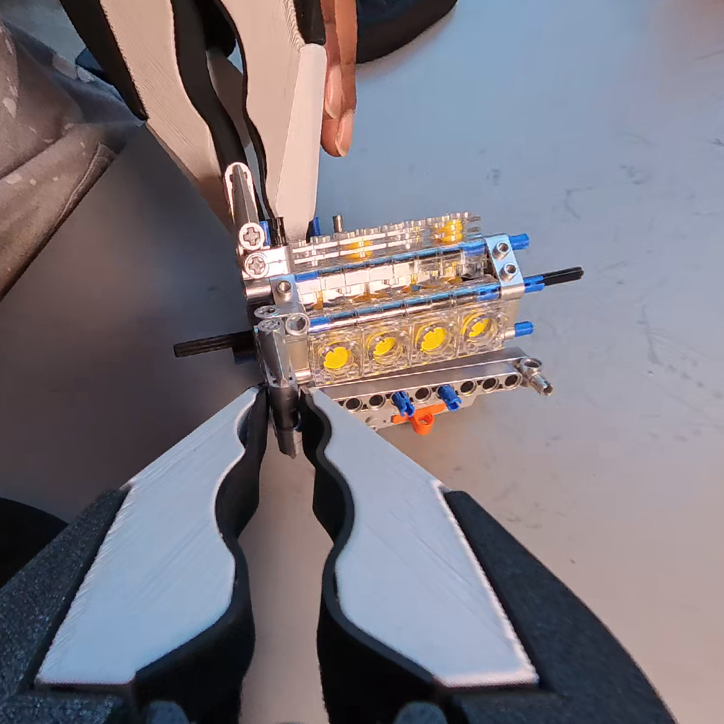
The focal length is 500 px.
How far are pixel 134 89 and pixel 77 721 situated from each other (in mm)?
188

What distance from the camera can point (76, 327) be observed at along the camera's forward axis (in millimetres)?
242

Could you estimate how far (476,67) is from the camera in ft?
1.163

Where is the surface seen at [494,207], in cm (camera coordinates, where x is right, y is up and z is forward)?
(6.5, 7.6, 29.2)

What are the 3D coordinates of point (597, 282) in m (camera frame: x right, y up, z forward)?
(0.108, 0.033, 0.266)

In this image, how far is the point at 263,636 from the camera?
16.9 cm

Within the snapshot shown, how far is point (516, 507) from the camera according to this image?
20.3 cm

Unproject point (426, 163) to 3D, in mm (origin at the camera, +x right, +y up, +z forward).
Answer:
(31, 105, 309)

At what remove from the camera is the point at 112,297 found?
253 mm

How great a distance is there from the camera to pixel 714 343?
0.249 m

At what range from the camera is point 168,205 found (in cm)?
28.8

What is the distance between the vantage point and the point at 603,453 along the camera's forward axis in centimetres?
21.8

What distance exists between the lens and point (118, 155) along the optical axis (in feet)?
1.012
